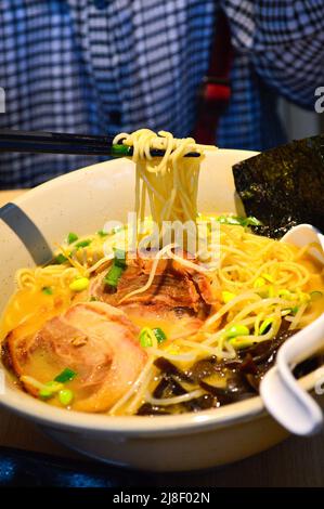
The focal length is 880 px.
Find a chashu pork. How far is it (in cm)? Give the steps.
Pixel: (82, 353)
Edges: (7, 350), (146, 357)
Apparent size = √((146 − 7)² + (357 − 350)²) = 139 px
Real size ≈ 8.0 cm
Depth = focal length × real size ÷ apparent size = 880 × 8.0 ÷ 139 = 50.6 cm
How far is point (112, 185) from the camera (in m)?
0.621
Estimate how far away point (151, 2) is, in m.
0.743
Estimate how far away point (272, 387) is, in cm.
42.5
